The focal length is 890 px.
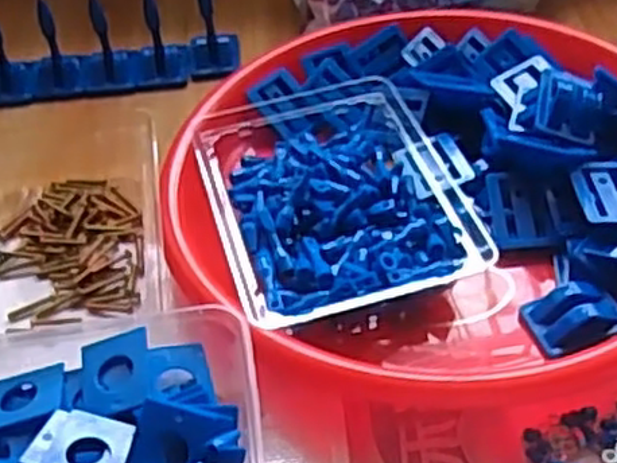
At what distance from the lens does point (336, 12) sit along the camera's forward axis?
1.980 feet

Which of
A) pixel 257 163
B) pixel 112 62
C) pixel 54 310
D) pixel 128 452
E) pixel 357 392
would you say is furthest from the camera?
pixel 112 62

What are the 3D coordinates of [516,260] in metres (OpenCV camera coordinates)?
(0.111, 0.016, 0.474)

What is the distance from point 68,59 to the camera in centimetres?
62.9

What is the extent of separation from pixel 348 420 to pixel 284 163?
167 millimetres

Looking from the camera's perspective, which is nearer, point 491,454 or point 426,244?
point 491,454

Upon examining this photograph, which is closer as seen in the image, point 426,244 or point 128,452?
point 128,452

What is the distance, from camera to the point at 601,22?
2.077 ft

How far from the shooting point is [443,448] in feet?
1.287

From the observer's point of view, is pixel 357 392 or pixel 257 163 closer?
pixel 357 392

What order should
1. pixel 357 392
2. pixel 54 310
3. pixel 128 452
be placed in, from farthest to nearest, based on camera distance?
pixel 54 310, pixel 357 392, pixel 128 452

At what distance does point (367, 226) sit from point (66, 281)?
0.539ft

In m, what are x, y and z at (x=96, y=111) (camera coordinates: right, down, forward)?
(-0.144, -0.081, 0.615)

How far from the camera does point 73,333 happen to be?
46.5cm

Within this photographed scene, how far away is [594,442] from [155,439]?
7.46 inches

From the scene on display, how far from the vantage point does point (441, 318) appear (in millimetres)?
464

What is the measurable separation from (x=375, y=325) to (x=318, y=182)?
0.082 m

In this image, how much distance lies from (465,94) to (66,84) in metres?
0.276

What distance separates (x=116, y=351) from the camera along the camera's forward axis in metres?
0.408

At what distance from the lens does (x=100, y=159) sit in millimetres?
570

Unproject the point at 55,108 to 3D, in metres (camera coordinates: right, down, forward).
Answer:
(-0.173, -0.084, 0.622)

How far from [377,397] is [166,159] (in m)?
0.187

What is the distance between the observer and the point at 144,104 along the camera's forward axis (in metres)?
0.610
